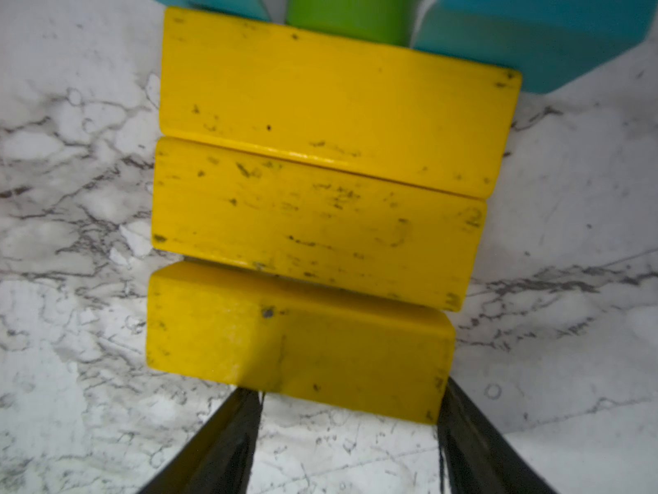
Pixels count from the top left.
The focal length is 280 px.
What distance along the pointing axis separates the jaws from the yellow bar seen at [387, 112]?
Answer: ~0.012 m
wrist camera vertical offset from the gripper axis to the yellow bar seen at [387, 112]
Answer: up: 0.084 m
